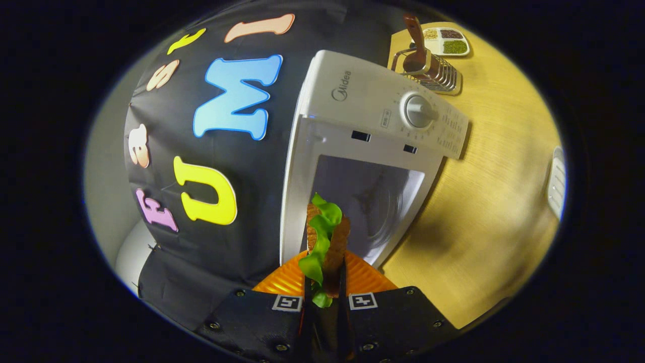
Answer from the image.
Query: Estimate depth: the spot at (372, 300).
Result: Roughly 5.6 centimetres from the viewpoint.
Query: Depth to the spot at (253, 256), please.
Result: Its depth is about 57.5 centimetres.
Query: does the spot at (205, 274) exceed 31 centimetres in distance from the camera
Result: Yes
